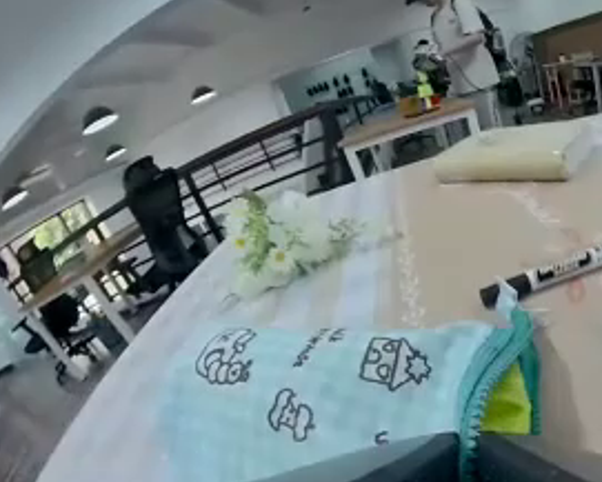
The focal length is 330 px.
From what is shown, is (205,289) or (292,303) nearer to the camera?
(292,303)

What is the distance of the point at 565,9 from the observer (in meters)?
3.257

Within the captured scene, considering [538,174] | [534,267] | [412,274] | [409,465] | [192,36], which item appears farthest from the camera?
[192,36]

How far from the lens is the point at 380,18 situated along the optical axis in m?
4.533

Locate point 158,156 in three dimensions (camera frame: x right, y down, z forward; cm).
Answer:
(-226.2, -129.5, 563.0)

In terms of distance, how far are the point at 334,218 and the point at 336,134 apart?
2.324 metres

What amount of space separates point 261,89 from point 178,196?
3.203m

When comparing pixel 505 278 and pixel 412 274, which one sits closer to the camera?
pixel 505 278

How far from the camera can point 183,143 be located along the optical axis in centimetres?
552.8

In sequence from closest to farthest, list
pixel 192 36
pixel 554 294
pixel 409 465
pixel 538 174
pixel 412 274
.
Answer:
1. pixel 409 465
2. pixel 554 294
3. pixel 412 274
4. pixel 538 174
5. pixel 192 36

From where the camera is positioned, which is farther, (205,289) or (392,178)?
(392,178)

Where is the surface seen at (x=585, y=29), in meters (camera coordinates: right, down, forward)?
(3.357, -3.043, 3.000)

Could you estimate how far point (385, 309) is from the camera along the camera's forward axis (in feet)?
0.936

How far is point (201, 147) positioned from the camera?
5.477 m

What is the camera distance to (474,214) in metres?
0.368

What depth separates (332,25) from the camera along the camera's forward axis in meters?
4.729

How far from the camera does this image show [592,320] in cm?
15.1

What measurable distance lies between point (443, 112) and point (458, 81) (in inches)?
27.70

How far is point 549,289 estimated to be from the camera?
0.195 metres

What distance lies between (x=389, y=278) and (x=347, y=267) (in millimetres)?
77

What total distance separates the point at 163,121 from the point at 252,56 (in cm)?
166.6

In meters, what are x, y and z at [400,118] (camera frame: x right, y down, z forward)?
(0.599, -0.813, 2.107)

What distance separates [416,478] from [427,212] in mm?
404
